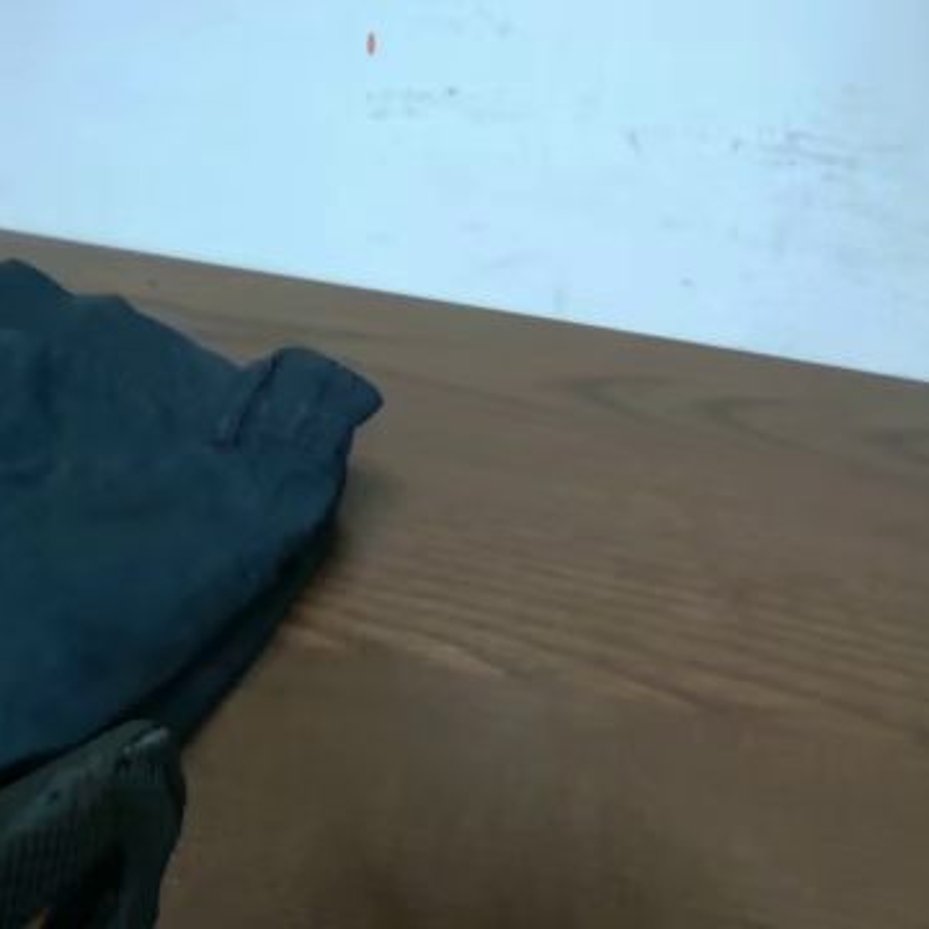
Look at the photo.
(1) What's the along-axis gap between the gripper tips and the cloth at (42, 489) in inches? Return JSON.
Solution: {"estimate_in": 6.5}
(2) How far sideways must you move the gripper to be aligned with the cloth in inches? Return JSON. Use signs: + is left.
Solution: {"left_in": 6.8}
